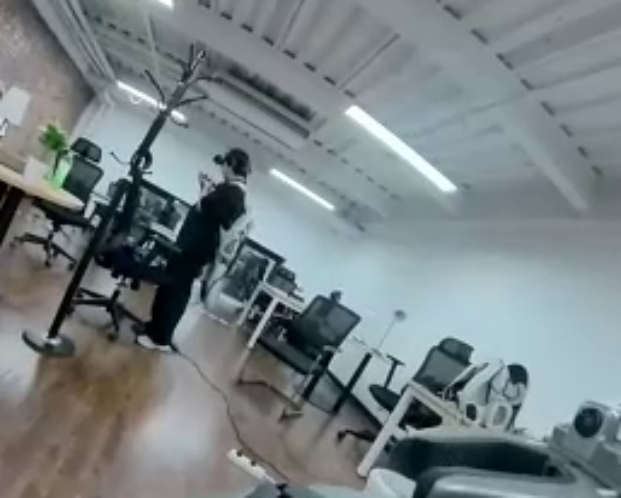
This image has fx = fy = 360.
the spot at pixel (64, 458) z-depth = 95 centimeters
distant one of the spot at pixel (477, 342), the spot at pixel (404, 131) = The spot at pixel (404, 131)
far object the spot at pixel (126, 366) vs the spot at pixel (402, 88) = The spot at pixel (402, 88)
